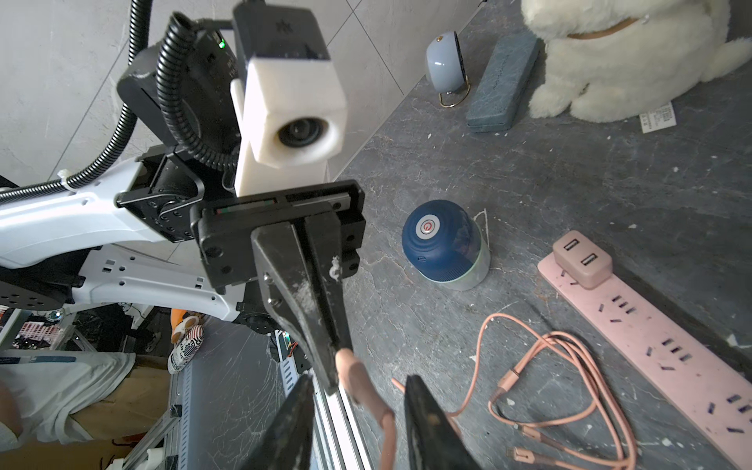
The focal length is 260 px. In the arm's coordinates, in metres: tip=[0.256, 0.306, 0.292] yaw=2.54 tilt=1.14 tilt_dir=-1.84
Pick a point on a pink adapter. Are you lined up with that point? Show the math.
Pink adapter: pixel (582, 260)
Where the gripper would land if lowered vertically: (511, 408)
Error right in the picture ~ 0.102 m
Error up in the picture ~ 0.104 m
Picture right, in the arm's axes = (cos(yaw), sin(yaw)) = (cos(2.54), sin(2.54)) = (-0.824, 0.566)
Picture up, in the arm's axes = (-sin(yaw), cos(yaw)) = (-0.566, -0.824)
Move = error right * picture right + error up * picture up = 0.102 * (-0.824, 0.566) + 0.104 * (-0.566, -0.824) = (-0.143, -0.028) m
New position = tip + move = (0.256, 0.306) + (-0.143, -0.028) = (0.113, 0.278) m
Distance to move = sqrt((-0.143)**2 + (-0.028)**2) = 0.146 m
Lined up (within 0.02 m)? 0.146 >= 0.02, so no
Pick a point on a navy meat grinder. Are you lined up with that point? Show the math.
Navy meat grinder: pixel (441, 244)
Where the gripper would land if lowered vertically: (511, 408)
Error right in the picture ~ -0.011 m
Error up in the picture ~ 0.138 m
Picture right, in the arm's axes = (cos(yaw), sin(yaw)) = (cos(2.54), sin(2.54)) = (-0.824, 0.566)
Picture up, in the arm's axes = (-sin(yaw), cos(yaw)) = (-0.566, -0.824)
Move = error right * picture right + error up * picture up = -0.011 * (-0.824, 0.566) + 0.138 * (-0.566, -0.824) = (-0.069, -0.120) m
New position = tip + move = (0.256, 0.306) + (-0.069, -0.120) = (0.187, 0.186) m
Distance to move = sqrt((-0.069)**2 + (-0.120)**2) = 0.138 m
Lined up (within 0.02 m)? 0.138 >= 0.02, so no
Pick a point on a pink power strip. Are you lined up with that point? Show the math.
Pink power strip: pixel (650, 337)
Where the gripper would land if lowered vertically: (511, 408)
Error right in the picture ~ 0.129 m
Error up in the picture ~ 0.046 m
Picture right, in the arm's axes = (cos(yaw), sin(yaw)) = (cos(2.54), sin(2.54)) = (-0.824, 0.566)
Picture up, in the arm's axes = (-sin(yaw), cos(yaw)) = (-0.566, -0.824)
Move = error right * picture right + error up * picture up = 0.129 * (-0.824, 0.566) + 0.046 * (-0.566, -0.824) = (-0.132, 0.035) m
New position = tip + move = (0.256, 0.306) + (-0.132, 0.035) = (0.124, 0.341) m
Distance to move = sqrt((-0.132)**2 + 0.035**2) = 0.137 m
Lined up (within 0.02 m)? 0.137 >= 0.02, so no
